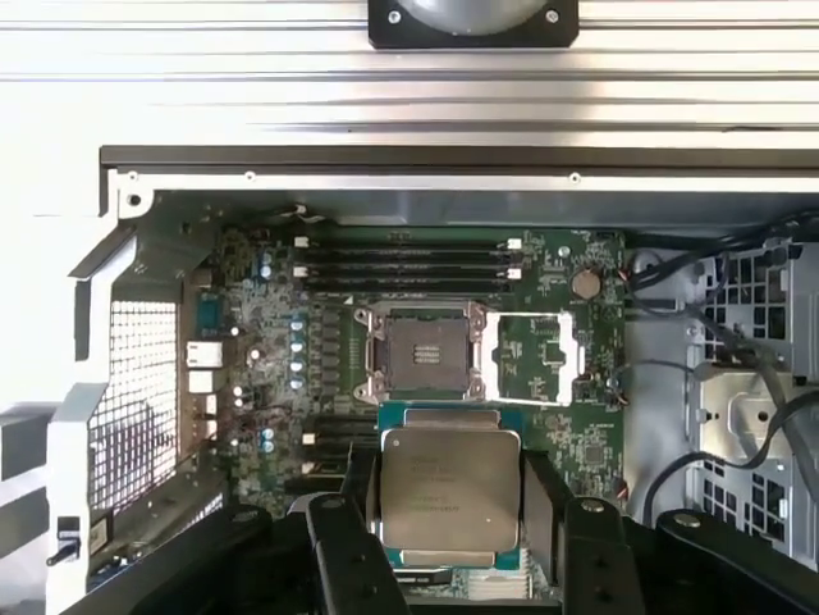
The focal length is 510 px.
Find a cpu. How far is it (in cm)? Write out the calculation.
Position in the image: (449, 492)
Endpoints: (442, 566), (449, 407)
Span in the image = sqrt((449 - 442)^2 + (566 - 407)^2) = 159 px
Real span ≈ 4.9 cm
Distance = focal length * real span / span in the image = 510 * 4.9 / 159 = 15.7 cm
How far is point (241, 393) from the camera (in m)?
0.360
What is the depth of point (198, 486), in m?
0.333
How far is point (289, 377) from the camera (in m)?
0.363
